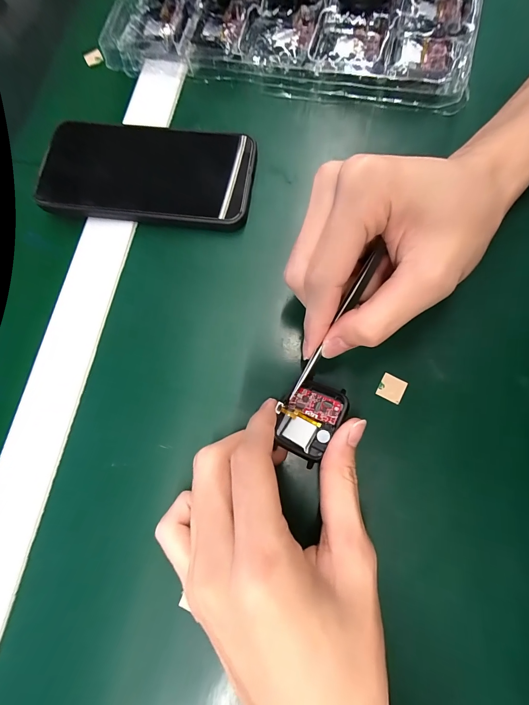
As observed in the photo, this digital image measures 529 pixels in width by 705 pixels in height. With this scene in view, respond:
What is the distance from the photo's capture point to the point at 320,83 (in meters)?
0.227

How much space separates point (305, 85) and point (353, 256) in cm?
18.7

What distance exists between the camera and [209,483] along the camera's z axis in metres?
0.140

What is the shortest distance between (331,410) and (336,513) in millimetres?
53

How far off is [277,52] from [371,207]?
198 mm

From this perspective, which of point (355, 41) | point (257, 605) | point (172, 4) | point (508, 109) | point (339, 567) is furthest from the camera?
point (172, 4)

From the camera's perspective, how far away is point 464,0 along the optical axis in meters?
0.233

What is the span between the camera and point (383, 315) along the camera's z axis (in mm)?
147

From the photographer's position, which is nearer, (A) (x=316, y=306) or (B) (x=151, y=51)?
(A) (x=316, y=306)

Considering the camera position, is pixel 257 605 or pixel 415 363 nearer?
pixel 257 605

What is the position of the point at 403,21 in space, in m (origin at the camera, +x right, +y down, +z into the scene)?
(0.103, -0.246, 0.221)

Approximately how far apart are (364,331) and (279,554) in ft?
0.342

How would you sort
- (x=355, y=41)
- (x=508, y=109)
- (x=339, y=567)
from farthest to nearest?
(x=355, y=41), (x=508, y=109), (x=339, y=567)

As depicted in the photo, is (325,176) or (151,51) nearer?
(325,176)

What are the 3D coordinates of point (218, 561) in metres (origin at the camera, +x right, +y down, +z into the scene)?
(-0.019, 0.085, 0.121)

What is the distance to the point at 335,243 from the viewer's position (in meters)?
0.140

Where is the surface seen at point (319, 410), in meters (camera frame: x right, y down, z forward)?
(0.032, 0.034, 0.176)

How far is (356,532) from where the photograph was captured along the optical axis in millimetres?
140

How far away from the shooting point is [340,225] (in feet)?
0.448

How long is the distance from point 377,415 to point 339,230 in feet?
0.375

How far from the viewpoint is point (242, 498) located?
0.413 ft

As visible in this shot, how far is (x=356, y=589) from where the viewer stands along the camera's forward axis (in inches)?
4.98

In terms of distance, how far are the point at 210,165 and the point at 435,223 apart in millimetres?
176
